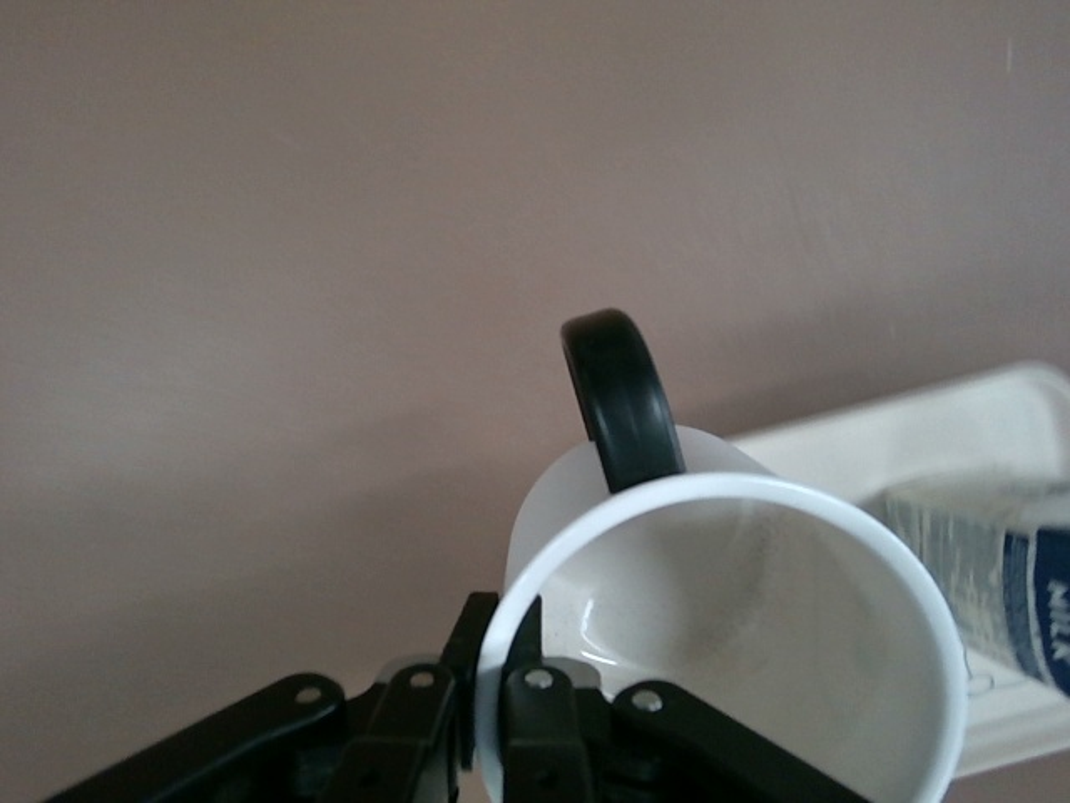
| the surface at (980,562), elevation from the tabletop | 0.08 m |
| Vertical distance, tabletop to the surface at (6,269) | 0.00 m |
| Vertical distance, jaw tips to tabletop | 0.19 m |
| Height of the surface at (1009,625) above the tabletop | 0.09 m |
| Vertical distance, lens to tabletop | 0.35 m |
